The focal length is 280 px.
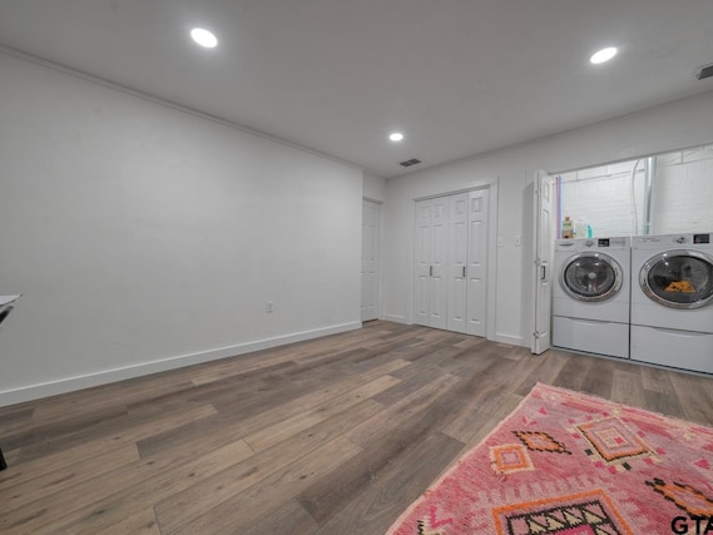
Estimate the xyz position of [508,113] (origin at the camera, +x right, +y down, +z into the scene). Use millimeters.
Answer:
(1559, -1573, 2758)

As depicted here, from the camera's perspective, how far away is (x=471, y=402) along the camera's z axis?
2.00 metres

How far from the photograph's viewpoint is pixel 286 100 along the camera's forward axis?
2.67m

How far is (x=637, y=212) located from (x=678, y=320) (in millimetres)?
1641

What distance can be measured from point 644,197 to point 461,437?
160 inches

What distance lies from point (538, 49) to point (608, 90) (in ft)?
3.34

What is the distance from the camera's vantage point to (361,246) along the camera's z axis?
184 inches

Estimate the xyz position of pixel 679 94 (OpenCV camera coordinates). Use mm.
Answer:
(2930, -1563, 2362)

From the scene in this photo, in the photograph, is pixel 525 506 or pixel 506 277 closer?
pixel 525 506

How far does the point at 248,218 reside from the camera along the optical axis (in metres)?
3.26

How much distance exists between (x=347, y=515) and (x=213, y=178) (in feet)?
10.1

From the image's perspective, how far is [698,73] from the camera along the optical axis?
6.81ft

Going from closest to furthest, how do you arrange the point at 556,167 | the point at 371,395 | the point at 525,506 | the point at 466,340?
1. the point at 525,506
2. the point at 371,395
3. the point at 556,167
4. the point at 466,340

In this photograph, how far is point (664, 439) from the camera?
60.0 inches

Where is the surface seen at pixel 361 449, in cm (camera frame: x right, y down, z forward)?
(4, 100, 153)

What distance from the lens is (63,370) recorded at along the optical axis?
7.55 feet

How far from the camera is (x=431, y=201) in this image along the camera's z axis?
178 inches

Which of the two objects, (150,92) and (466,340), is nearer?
(150,92)

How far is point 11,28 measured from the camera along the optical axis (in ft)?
6.39

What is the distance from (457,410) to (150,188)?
3204 mm

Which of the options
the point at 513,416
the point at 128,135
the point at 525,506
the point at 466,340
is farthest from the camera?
the point at 466,340

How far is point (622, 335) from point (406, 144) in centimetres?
327

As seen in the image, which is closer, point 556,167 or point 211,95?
point 211,95
